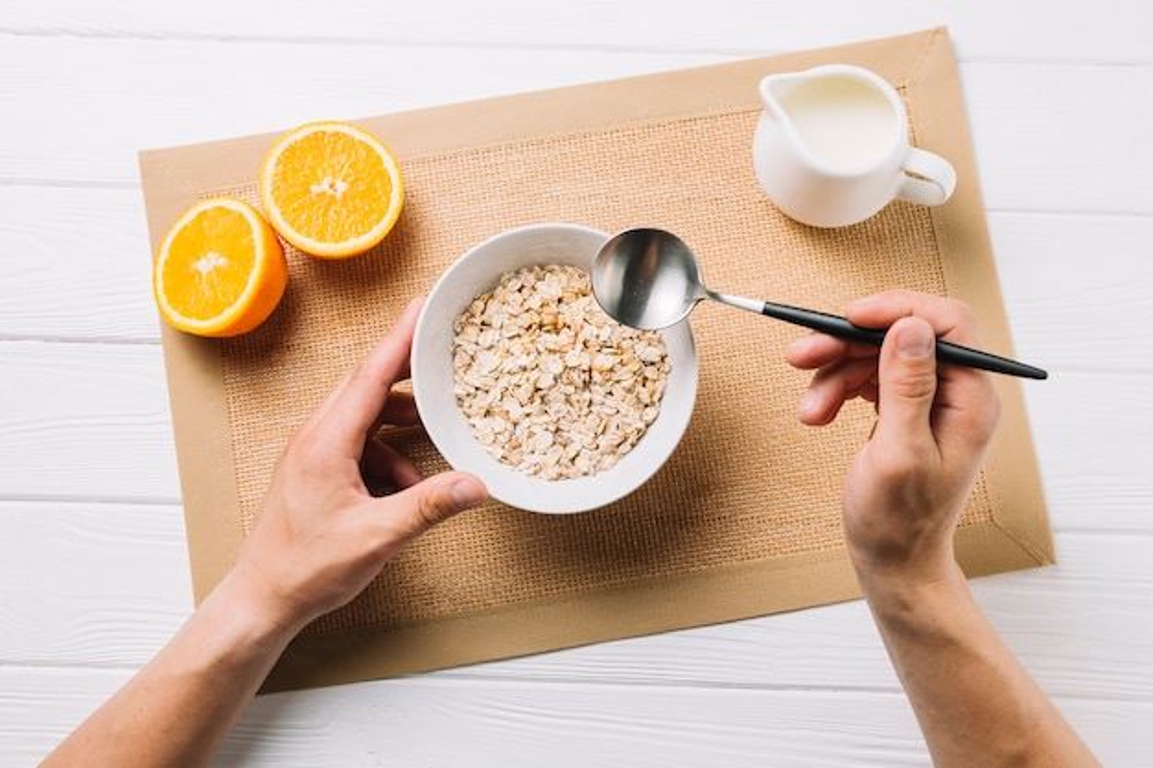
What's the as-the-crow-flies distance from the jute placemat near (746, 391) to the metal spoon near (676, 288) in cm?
8.4

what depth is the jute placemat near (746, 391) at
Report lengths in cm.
75.8

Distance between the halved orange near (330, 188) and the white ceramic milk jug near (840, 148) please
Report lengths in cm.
26.3

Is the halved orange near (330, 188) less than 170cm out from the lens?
Yes

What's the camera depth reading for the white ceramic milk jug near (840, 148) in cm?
72.1

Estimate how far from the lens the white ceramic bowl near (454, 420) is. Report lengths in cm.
70.9

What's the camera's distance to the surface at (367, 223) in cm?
73.5

